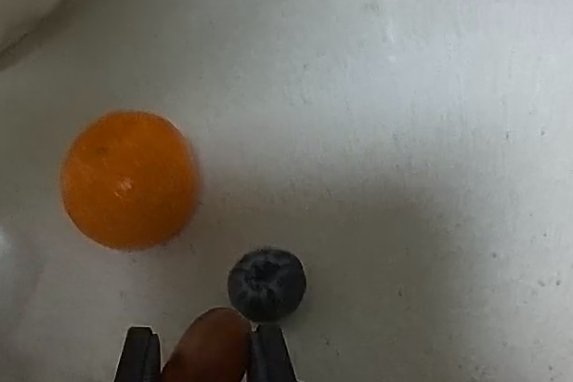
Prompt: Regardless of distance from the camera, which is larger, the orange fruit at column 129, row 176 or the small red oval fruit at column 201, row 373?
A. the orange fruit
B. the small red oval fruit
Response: A

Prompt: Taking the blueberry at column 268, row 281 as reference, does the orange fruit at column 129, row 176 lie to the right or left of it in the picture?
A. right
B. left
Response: B

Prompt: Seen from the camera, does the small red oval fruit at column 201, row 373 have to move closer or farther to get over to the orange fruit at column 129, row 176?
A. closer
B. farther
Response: B

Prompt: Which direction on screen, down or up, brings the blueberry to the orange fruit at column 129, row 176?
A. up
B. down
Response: A

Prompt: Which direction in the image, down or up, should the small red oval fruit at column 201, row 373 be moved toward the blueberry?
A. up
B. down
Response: A

